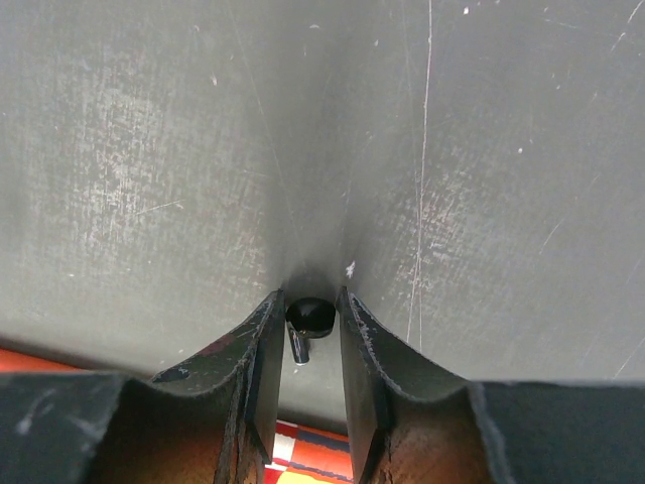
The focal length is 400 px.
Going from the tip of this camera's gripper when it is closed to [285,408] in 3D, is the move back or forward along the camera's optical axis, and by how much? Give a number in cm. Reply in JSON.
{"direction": "forward", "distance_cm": 2.3}

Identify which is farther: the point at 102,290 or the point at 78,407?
the point at 102,290

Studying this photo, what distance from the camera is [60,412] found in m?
0.03

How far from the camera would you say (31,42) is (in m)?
0.12

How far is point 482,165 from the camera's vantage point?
0.13m

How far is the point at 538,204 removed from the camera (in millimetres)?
135

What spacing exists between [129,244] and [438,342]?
124 mm

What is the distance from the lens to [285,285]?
5.88 inches

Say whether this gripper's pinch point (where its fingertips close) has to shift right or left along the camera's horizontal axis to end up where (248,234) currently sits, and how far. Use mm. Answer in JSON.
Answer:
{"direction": "left", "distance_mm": 23}

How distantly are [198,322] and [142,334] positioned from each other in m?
0.02

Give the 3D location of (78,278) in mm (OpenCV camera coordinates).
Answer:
(-94, 13, 151)

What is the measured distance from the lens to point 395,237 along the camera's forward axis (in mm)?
141

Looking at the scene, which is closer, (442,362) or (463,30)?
(463,30)

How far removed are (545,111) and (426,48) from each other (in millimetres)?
43

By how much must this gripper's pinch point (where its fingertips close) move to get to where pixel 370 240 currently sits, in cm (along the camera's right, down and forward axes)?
(2.1, -2.2, -0.8)

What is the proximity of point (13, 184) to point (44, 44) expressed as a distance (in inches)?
1.94

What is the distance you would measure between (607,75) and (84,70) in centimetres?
16.2

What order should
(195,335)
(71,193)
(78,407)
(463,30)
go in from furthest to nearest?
(195,335), (71,193), (463,30), (78,407)

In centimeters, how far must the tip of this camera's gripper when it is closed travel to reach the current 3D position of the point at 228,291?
3.2

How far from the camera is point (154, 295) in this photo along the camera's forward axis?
0.15m

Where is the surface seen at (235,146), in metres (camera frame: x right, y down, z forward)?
(-0.029, -0.033, 0.130)

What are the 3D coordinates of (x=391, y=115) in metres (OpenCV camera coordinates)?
(0.022, -0.041, 0.125)

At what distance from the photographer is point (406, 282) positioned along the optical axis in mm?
148

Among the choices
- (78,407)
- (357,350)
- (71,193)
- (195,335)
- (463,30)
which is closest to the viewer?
(78,407)

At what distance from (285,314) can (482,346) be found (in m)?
0.08

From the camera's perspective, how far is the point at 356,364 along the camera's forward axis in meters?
0.09

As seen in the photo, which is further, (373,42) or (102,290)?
(102,290)
